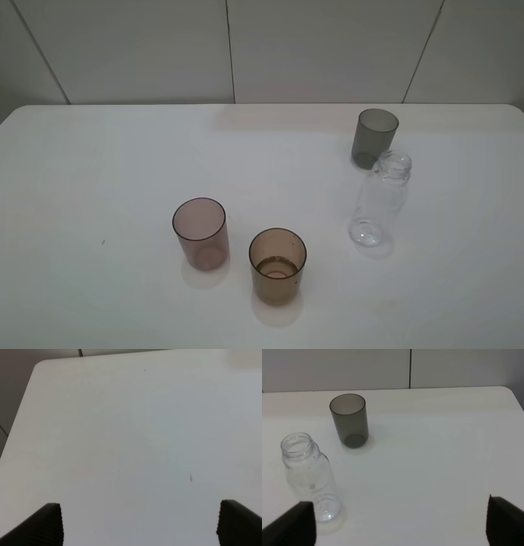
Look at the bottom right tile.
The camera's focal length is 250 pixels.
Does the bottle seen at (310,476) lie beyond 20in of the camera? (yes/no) No
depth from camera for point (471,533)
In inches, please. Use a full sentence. In camera coordinates, point (471,533) has a depth of 15.2in.
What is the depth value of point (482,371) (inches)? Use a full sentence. In camera coordinates, point (482,371) has a depth of 26.6in.
